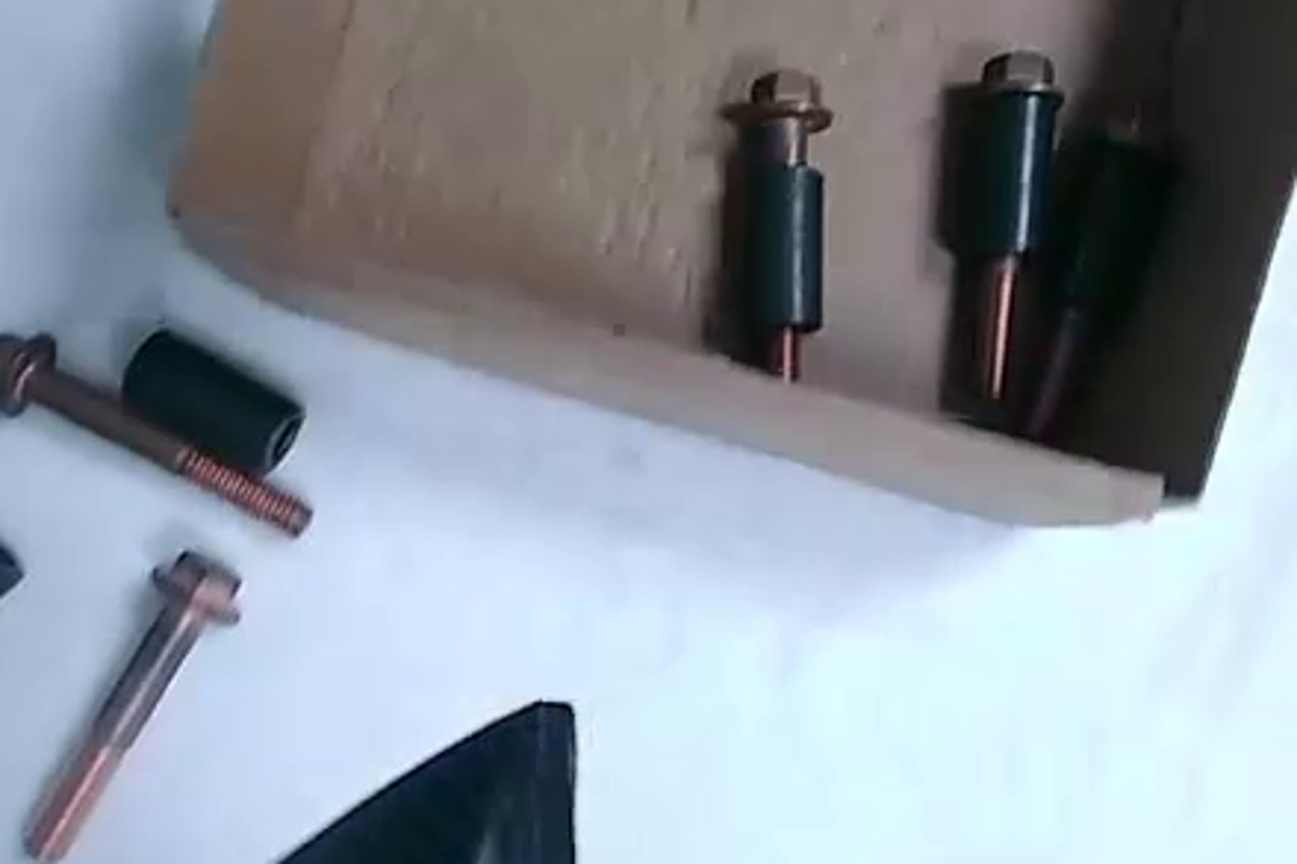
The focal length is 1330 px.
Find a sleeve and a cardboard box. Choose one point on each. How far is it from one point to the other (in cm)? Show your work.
Sleeve: at (216, 402), depth ≈ 27.6 cm
Cardboard box: at (579, 370), depth ≈ 26.4 cm
Difference in the image plane ≈ 7.6 cm
Depth difference = 27.6 - 26.4 = 1.2 cm
Distance = √(difference in the image plane² + depth difference²) = √(7.6² + 1.2²) = 7.7 cm
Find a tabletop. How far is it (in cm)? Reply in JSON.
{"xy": [874, 623], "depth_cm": 30.0}
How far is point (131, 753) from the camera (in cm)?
28.9
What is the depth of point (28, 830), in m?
0.287
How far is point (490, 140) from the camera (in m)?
0.293
